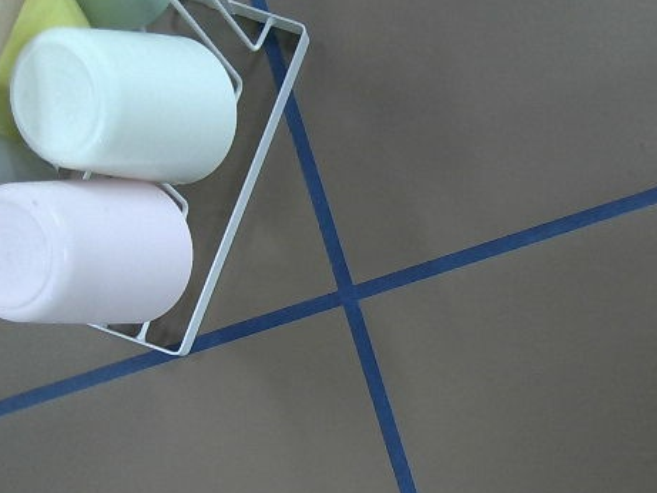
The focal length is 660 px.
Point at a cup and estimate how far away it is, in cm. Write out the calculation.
Position in the image: (96, 252)
Edges: (74, 181), (74, 322)
Size in the image = 322 − 181 = 141 px
Physical size ≈ 6.2 cm
Distance = focal length × physical size ÷ size in the image = 660 × 6.2 ÷ 141 = 29.0 cm
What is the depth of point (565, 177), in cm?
41.9
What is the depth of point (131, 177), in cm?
32.2
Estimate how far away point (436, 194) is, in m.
0.42
